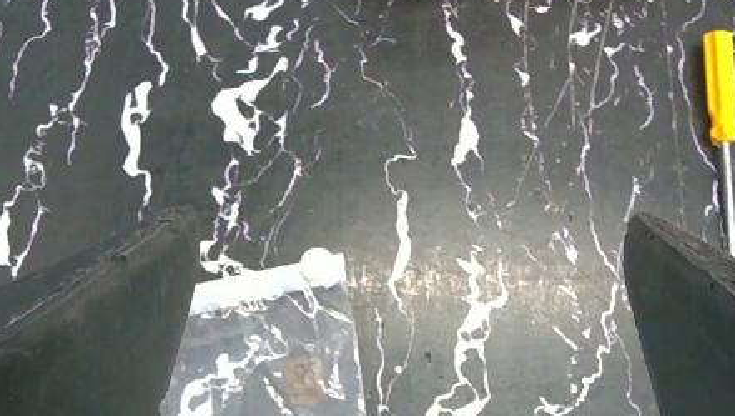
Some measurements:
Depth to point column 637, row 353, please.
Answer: 378 mm.
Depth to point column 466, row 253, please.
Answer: 383 mm.
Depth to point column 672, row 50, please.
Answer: 418 mm.
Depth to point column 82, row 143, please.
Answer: 380 mm.
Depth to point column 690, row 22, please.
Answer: 424 mm.
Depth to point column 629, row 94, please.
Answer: 410 mm.
